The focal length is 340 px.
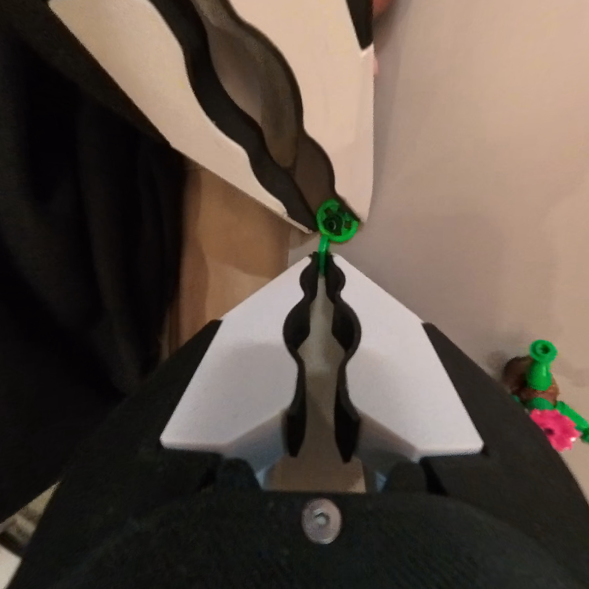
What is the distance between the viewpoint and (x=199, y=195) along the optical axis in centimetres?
20.0

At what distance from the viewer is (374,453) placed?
2.79 inches

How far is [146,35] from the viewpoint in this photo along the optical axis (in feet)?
0.28

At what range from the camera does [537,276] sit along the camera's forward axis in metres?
0.12

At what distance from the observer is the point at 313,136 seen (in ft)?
0.34

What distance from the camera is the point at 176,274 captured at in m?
0.22

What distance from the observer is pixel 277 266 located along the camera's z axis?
0.18 m

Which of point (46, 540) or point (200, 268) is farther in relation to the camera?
point (200, 268)

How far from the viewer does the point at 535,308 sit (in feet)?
0.40

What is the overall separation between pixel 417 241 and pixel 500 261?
3.2 centimetres

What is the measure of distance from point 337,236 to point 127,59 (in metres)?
0.09

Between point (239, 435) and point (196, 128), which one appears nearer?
point (239, 435)

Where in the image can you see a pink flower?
(555, 429)

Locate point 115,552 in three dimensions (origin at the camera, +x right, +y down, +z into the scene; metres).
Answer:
(-0.024, 0.035, 0.050)

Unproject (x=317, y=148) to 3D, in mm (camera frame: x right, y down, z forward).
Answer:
(8, -47, 106)

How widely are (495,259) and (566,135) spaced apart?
0.05m

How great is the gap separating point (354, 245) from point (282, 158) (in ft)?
0.17
